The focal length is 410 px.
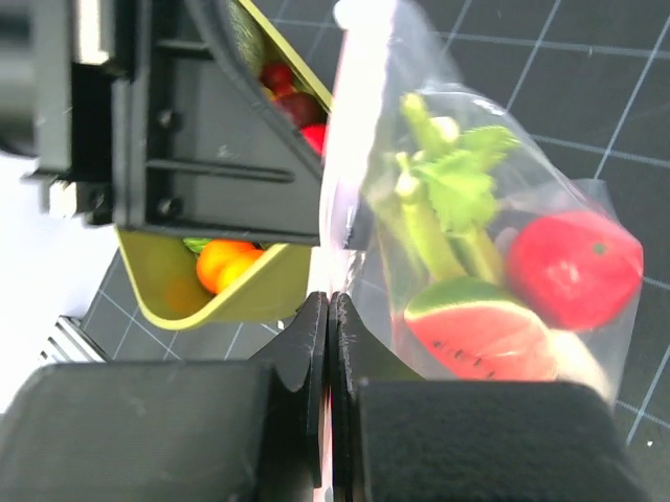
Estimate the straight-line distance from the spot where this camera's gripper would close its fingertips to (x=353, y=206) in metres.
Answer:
0.035

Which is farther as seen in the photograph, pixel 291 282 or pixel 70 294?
pixel 70 294

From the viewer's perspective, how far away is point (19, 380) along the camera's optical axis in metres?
0.732

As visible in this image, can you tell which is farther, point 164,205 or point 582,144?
point 582,144

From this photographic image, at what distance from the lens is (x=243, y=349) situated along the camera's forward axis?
1.767 ft

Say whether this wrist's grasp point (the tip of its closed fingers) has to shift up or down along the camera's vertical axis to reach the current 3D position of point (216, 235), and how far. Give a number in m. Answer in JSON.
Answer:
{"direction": "up", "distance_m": 0.023}

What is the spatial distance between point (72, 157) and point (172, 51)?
0.149 ft

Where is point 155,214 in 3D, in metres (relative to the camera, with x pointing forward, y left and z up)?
(0.136, 0.060, 0.012)

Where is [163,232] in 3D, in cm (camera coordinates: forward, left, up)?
(13.7, 5.8, 0.6)

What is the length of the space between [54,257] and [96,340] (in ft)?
0.528

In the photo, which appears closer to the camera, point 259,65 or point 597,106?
point 597,106

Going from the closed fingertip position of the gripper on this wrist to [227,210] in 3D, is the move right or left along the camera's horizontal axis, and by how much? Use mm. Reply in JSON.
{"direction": "left", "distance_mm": 36}

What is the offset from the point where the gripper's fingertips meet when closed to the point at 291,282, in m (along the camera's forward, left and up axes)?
(0.262, 0.042, -0.015)

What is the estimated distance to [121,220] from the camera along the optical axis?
13.4 centimetres

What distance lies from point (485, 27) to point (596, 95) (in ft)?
0.517

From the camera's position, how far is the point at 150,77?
0.125m

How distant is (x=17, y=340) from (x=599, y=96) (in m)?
0.924

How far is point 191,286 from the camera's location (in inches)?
18.84

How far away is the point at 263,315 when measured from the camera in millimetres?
447

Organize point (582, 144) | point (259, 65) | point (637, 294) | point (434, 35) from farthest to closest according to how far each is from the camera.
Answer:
point (434, 35) > point (259, 65) > point (582, 144) > point (637, 294)

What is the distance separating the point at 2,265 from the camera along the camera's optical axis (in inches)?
25.22

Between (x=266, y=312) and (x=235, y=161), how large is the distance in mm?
318

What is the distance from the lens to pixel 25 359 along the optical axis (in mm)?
726

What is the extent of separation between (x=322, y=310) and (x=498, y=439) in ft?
0.286

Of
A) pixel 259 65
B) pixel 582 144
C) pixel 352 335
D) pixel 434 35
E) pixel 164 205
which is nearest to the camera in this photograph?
pixel 352 335

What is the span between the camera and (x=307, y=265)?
0.400 m

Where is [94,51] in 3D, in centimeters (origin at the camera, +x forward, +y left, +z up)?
(11.6, 6.9, 5.7)
